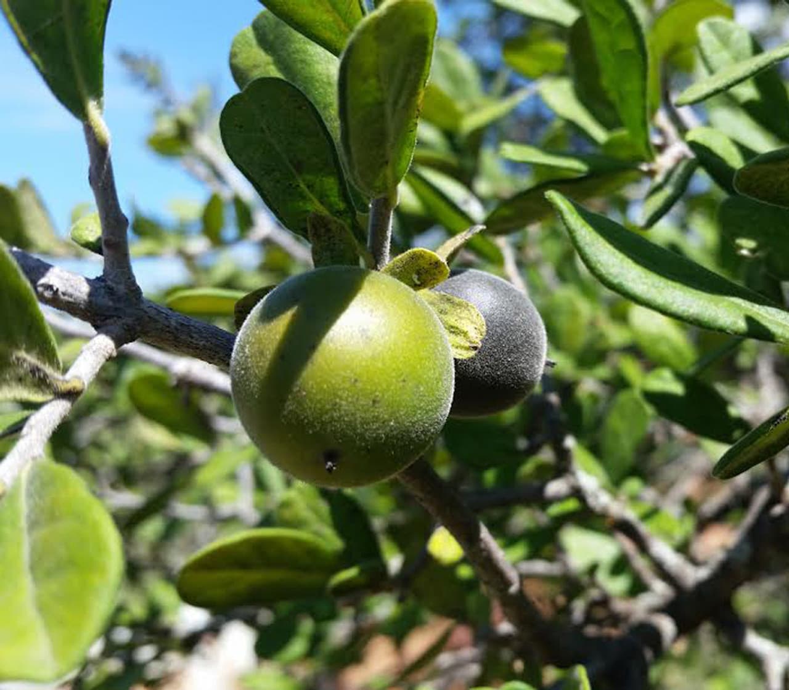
Input: What's the distance to the green leaf at <257, 568> from the camera position?
Output: 6.1in
Input: How wide is the green leaf at <257, 568> from the gripper's point of view?
Output: 0.3in
